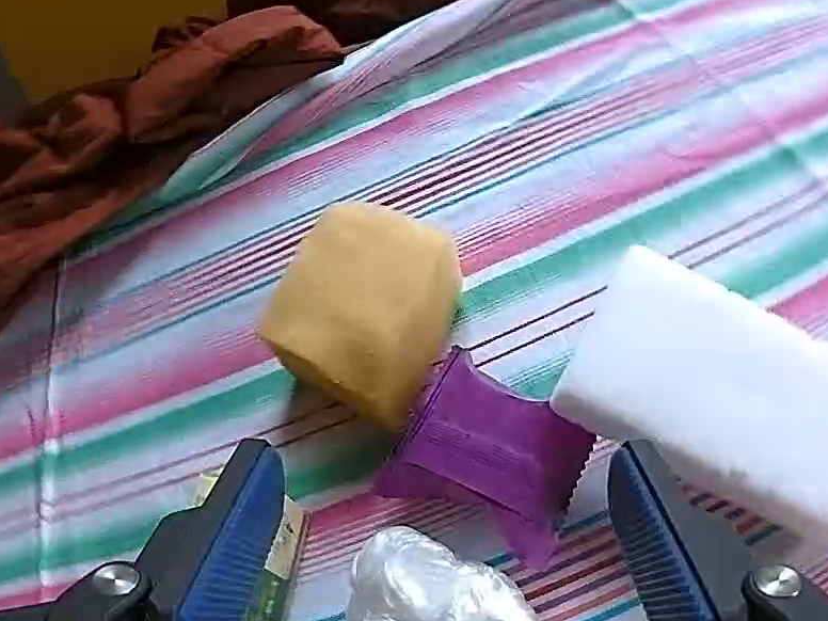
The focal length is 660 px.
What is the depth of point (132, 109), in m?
0.323
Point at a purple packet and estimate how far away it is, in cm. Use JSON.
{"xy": [480, 454], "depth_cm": 18.2}
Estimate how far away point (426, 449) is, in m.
0.190
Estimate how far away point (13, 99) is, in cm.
76.5
